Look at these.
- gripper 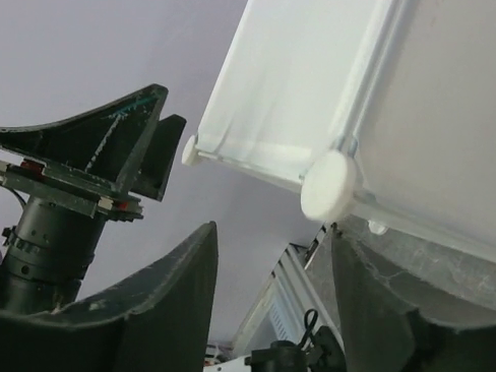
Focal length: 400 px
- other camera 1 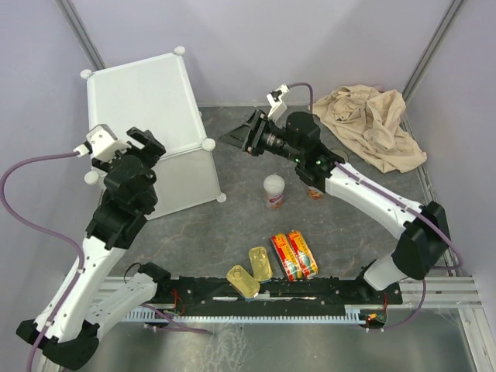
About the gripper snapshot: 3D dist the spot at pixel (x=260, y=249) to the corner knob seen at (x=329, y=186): 63 cm
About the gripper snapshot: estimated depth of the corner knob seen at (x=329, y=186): 19 cm
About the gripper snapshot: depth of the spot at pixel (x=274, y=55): 33 cm
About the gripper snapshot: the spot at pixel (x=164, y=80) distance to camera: 62 cm
